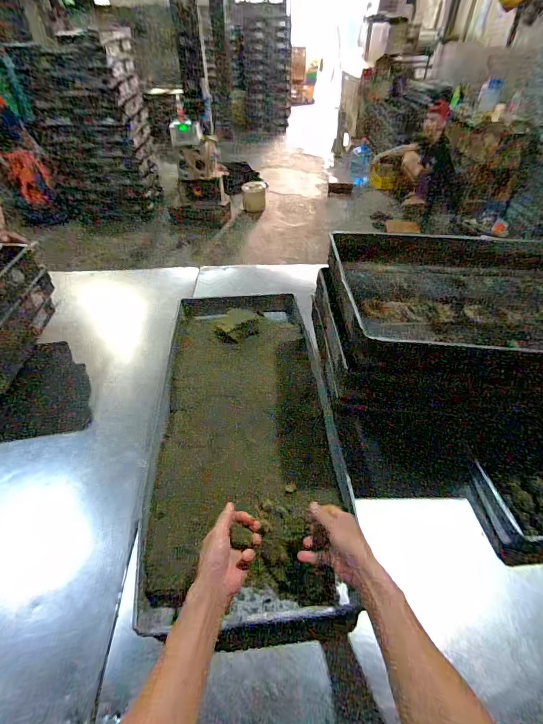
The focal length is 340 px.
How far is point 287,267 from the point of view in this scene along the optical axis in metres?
1.383

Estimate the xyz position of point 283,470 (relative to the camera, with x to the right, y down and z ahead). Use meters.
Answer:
(0.024, 0.225, 0.704)

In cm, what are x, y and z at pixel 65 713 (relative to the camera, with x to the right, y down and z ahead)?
(-29.1, 49.6, 48.0)

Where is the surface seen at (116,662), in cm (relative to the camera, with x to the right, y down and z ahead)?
(-23.9, 46.3, 52.5)

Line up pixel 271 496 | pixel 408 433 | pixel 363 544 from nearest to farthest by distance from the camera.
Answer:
pixel 363 544
pixel 271 496
pixel 408 433

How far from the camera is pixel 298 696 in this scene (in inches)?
19.16

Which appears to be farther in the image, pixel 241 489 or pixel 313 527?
pixel 241 489

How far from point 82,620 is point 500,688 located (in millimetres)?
656

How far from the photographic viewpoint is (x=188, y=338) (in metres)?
0.956

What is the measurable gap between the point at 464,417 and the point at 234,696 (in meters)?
0.612

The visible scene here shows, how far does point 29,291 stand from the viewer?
88.7 cm

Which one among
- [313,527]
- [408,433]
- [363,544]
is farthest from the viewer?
[408,433]

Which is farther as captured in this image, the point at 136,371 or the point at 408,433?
the point at 136,371

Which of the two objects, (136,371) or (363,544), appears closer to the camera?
(363,544)

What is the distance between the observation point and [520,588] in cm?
58.5

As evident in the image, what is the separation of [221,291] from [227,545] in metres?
0.941

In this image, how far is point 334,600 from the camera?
0.559 m

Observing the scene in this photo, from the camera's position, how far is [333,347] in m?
0.784

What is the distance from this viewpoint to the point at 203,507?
645mm

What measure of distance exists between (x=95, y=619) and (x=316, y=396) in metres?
0.590

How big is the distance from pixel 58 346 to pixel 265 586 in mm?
849

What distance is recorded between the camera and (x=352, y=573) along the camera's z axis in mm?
473

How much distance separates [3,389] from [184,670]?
855 mm
